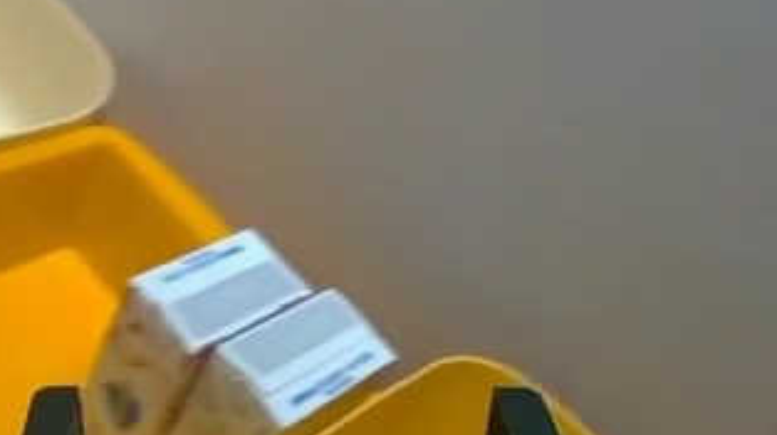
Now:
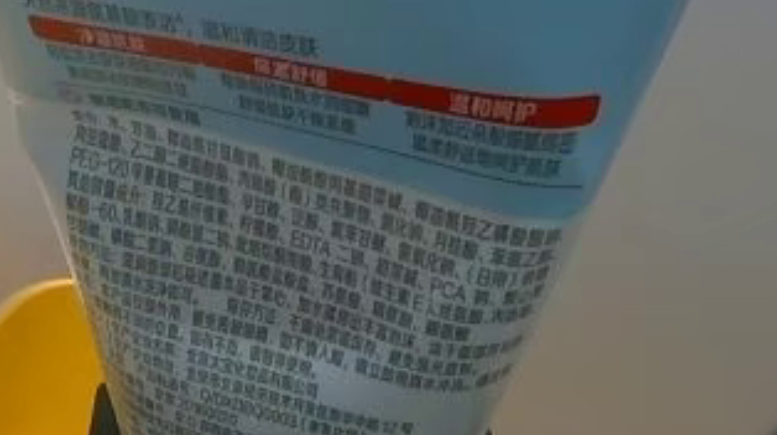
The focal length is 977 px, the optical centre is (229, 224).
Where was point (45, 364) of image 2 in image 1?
[431, 430]
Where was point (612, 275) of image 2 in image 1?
out of view
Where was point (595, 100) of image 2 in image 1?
moved
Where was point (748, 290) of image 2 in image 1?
out of view
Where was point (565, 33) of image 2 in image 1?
out of view
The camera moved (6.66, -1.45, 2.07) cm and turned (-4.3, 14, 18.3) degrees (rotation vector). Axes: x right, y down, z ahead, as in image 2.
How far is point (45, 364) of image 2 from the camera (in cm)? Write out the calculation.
Match in image 1: (431, 430)
Lens distortion: small
Without the rotation = (431, 430) rotated by (4.3, -14, -18.3) degrees = (233, 317)
Parallax in x = 233 - 45 = 188 px
Pixels from centre = 233 - 229 = 4 px
Depth = (focal length · move right - pixels from centre · move ahead) / parallax = (977 · 6.66 - 4 · 2.07) / 188 = (6506.82 - 8.28) / 188 = 6498.54 / 188 = 34.6 cm
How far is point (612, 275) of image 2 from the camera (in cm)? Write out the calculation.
Match in image 1: out of view, so can't triangulate
Depth by eye ≈ 27.0 cm
